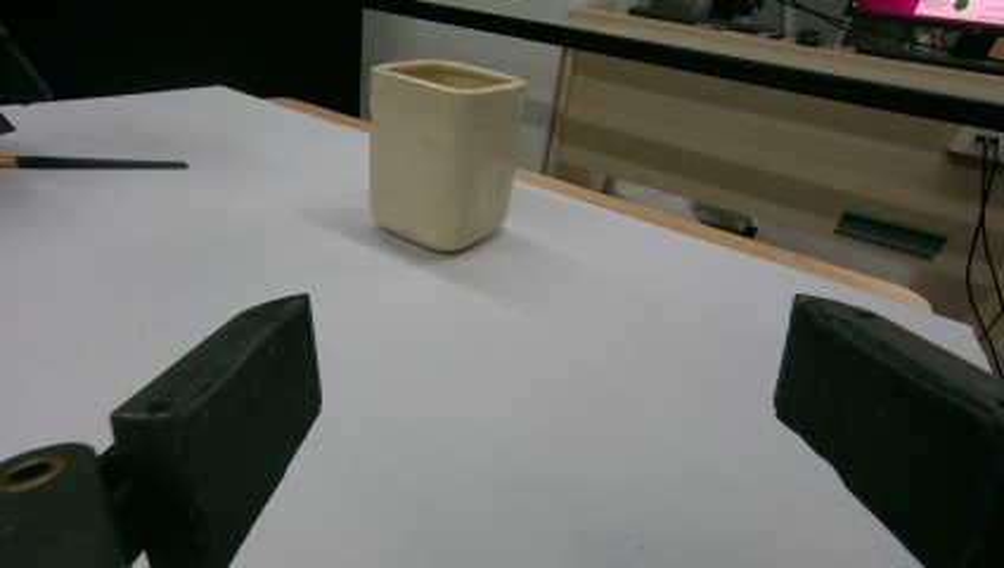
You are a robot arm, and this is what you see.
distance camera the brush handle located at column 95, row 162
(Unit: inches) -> That's 15.6 in.
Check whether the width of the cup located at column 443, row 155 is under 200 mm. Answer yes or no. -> Yes.
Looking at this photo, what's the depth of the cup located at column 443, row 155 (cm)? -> I'd say 30.1 cm.
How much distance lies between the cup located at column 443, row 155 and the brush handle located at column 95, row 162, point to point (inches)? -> I'd say 11.7 in.
